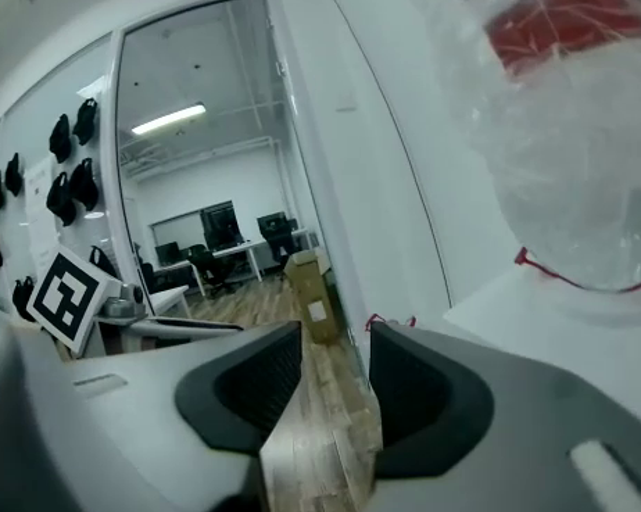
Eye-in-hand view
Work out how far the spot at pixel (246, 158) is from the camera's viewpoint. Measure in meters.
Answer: About 4.137 m
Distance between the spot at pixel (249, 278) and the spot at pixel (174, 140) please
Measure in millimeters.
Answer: About 3410 mm
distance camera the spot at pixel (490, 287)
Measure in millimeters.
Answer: About 238 mm
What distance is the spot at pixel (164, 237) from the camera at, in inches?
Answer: About 166.1 in
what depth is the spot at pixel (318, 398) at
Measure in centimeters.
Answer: About 115.0 cm
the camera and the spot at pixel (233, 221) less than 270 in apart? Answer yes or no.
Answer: Yes
